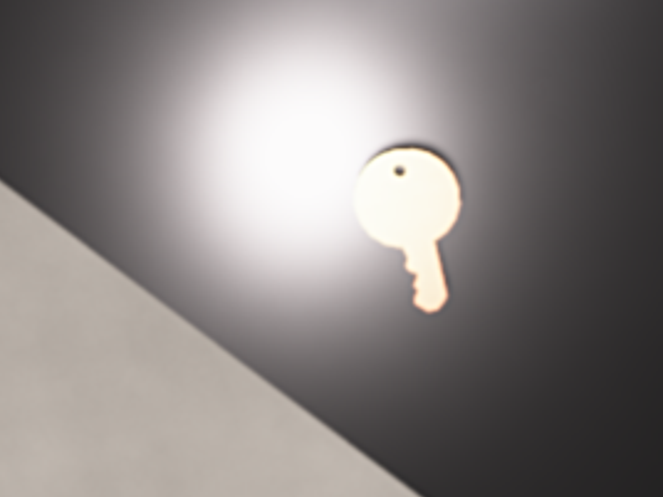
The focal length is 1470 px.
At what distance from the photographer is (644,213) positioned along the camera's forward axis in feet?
1.27

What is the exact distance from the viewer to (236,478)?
16.79 inches

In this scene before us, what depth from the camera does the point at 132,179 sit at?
0.39 meters

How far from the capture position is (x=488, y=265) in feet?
1.29

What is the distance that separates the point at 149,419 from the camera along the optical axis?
0.42m
